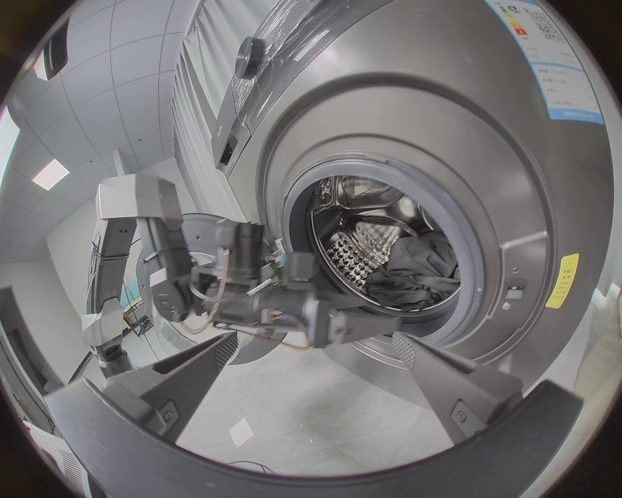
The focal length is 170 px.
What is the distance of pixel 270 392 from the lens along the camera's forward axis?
0.541 metres

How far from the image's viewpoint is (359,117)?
0.409 feet

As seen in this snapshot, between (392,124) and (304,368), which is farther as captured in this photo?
(304,368)

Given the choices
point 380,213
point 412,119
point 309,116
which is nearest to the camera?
point 412,119

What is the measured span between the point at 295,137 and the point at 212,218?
0.259 meters

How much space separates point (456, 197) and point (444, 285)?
0.636 feet

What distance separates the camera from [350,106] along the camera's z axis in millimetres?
122

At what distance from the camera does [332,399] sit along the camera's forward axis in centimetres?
44.2

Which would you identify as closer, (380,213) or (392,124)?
(392,124)

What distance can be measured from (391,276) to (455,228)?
225 mm

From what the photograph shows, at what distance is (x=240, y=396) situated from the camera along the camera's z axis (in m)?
0.552

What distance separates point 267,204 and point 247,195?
7.0 centimetres

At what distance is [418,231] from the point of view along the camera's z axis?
1.292ft

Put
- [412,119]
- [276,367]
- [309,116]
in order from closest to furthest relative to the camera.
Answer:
1. [412,119]
2. [309,116]
3. [276,367]

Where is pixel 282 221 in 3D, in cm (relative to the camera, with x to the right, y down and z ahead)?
(-5.6, -5.2, 31.7)

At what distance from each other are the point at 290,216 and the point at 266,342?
353mm

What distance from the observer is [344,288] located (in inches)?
15.42

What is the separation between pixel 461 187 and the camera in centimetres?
10.0

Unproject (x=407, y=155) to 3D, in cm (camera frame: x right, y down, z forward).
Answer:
(8.0, -7.8, 11.9)

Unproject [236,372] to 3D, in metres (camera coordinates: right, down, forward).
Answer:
(-0.382, 0.633, 0.700)

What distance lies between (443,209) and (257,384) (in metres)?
0.865

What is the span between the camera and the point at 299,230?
31.7cm
